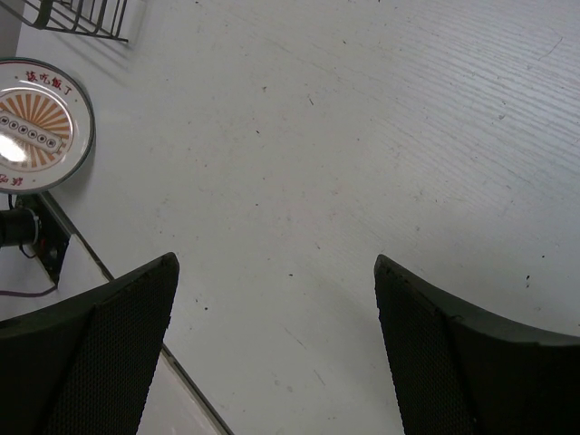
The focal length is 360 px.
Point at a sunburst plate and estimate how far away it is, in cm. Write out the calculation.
Position in the image: (41, 122)
Edge pixels: (47, 63), (47, 189)
Apparent span = 189 - 63 = 126 px
True span ≈ 18.1 cm
Depth = focal length · true span / apparent span = 360 · 18.1 / 126 = 51.7 cm
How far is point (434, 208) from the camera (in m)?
0.268
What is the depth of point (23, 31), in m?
0.635
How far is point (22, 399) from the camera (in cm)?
6.5
